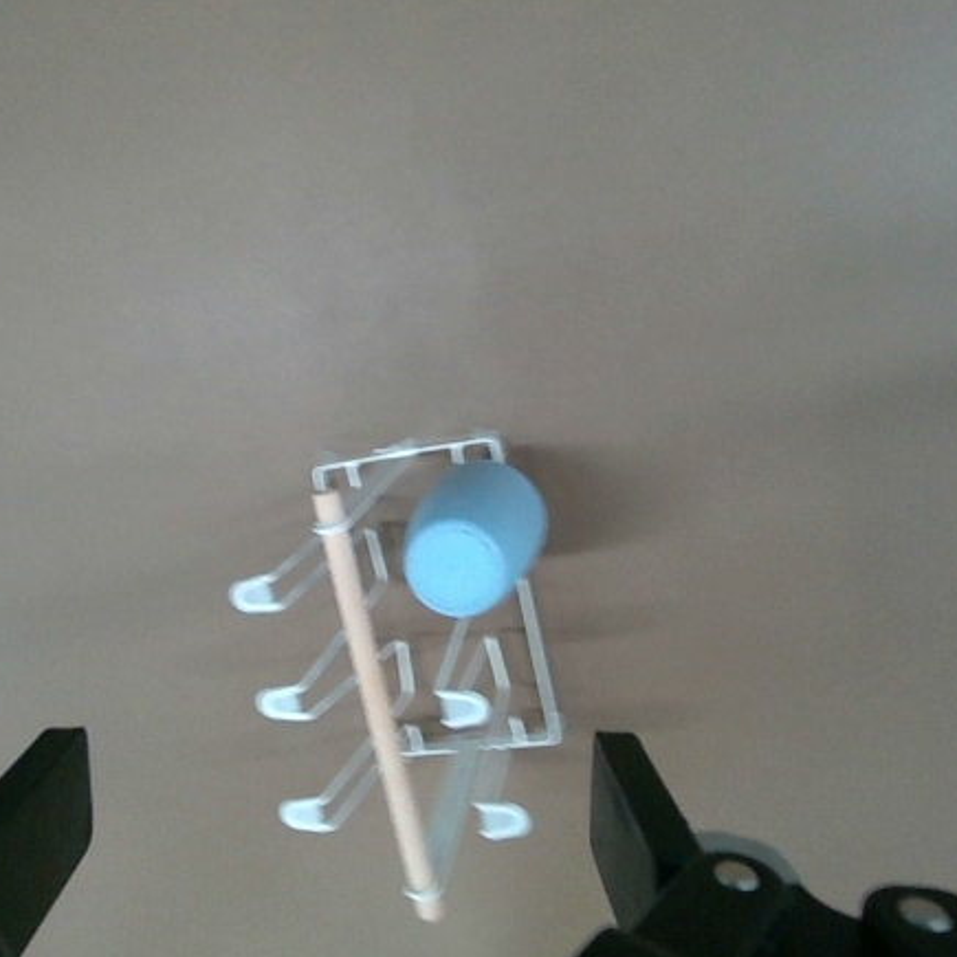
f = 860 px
[request] What's the cup at 476,537's width (centimeters)?
[reply] Approximately 7.2 centimetres
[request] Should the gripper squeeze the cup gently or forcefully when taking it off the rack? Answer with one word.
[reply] Gently
[request] Need to know the nearer one: the cup at 476,537 or the holder at 524,738.
[reply] The cup
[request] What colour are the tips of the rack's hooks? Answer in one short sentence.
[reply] The tips of the hooks are white.
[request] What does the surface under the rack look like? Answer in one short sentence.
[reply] It is a plain, smooth, greyish-brown surface.
